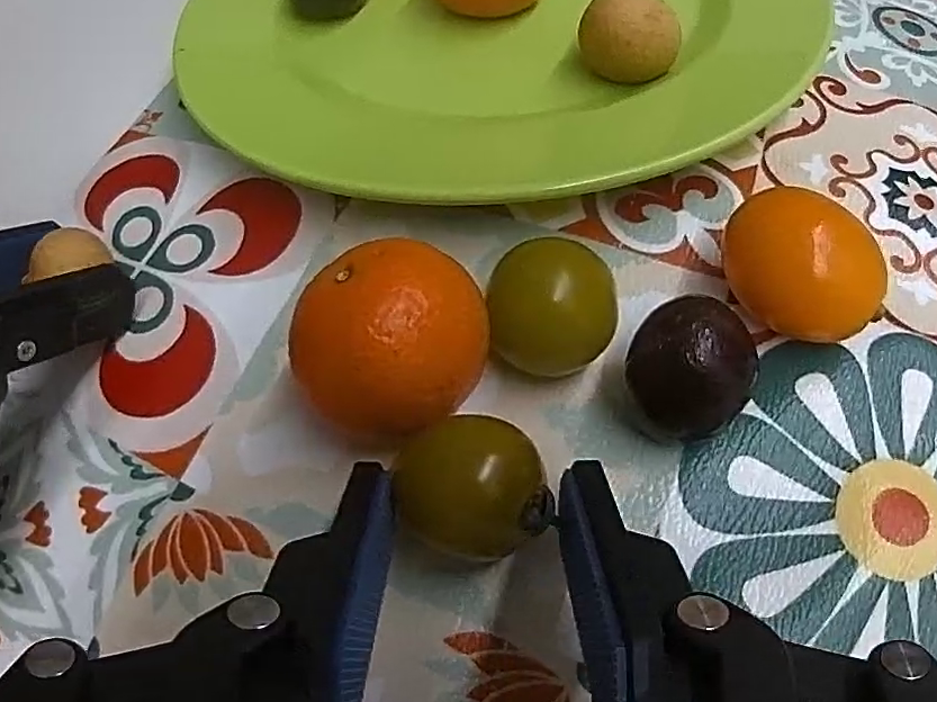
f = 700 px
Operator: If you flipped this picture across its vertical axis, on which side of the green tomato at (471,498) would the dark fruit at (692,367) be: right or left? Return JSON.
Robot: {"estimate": "left"}
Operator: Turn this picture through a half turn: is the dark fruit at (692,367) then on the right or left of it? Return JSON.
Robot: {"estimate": "left"}
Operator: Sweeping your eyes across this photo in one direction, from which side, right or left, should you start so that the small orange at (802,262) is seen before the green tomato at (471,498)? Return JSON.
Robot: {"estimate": "right"}
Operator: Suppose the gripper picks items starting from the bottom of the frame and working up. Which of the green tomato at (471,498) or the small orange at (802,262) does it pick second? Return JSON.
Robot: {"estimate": "the small orange"}
